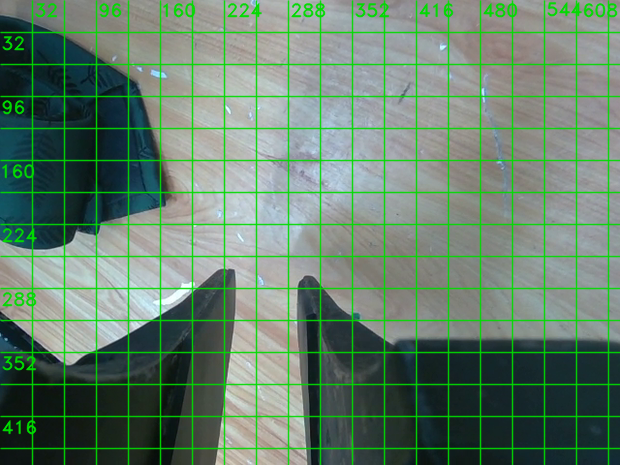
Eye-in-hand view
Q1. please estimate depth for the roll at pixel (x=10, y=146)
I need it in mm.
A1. 154 mm

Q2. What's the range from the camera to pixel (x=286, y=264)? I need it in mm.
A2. 177 mm

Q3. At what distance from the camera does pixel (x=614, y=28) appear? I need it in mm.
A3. 114 mm

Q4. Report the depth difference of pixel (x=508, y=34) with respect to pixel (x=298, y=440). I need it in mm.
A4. -80 mm

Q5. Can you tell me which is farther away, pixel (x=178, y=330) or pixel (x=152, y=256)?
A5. Pixel (x=152, y=256)

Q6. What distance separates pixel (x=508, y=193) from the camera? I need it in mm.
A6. 136 mm

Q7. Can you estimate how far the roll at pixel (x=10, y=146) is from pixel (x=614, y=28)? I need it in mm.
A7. 203 mm

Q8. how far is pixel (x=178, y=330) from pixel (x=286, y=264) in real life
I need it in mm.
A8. 89 mm

